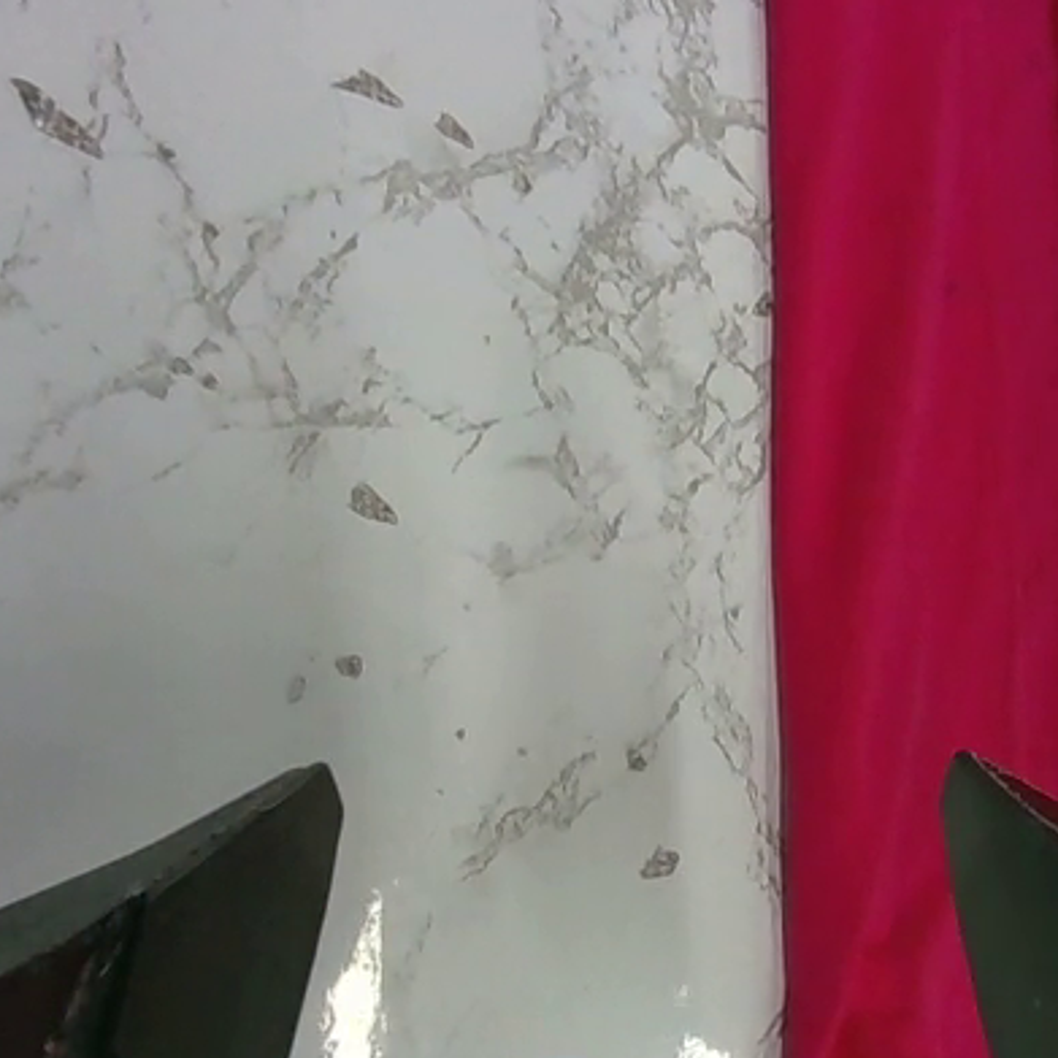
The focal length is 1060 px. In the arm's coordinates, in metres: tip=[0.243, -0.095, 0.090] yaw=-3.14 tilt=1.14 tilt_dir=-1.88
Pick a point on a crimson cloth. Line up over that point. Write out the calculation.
Crimson cloth: pixel (1018, 420)
Spot straight below the gripper: (417, 801)
Offset right in the image ≈ 0.187 m
Offset up in the image ≈ 0.119 m
Image right, in the arm's axes = (cos(yaw), sin(yaw)) = (cos(-3.14), sin(-3.14)) = (-1.000, -0.002)
Image up, in the arm's axes = (-sin(yaw), cos(yaw)) = (0.002, -1.000)
Move = offset right × image right + offset up × image up = 0.187 × (-1.000, -0.002) + 0.119 × (0.002, -1.000) = (-0.187, -0.119) m
New position = tip + move = (0.243, -0.095) + (-0.187, -0.119) = (0.056, -0.214) m
Length of the move = √((-0.187)² + (-0.119)²) = 0.222 m
Lined up already (within 0.02 m)? 0.222 ≥ 0.02, so no
